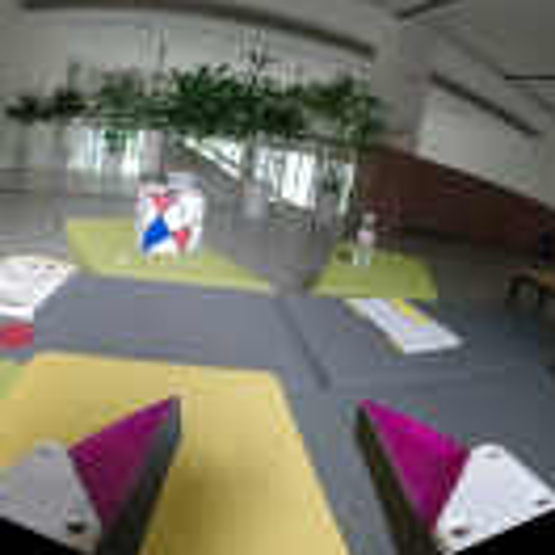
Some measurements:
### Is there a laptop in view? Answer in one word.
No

### Distance of the yellow mat at (x=115, y=250) from camera < 2 m? True or false?
true

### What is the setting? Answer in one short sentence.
It is a large indoor space with tall potted plants in the background.

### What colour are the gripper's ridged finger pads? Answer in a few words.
Bright pink or magenta

### Between the spot at (x=430, y=384) and the small bottle at (x=367, y=237), which is nearer the lens?
the spot at (x=430, y=384)

### How much distance lies between the point at (x=523, y=233) and the point at (x=376, y=334), point to point (metres)? Round it.
7.1 m

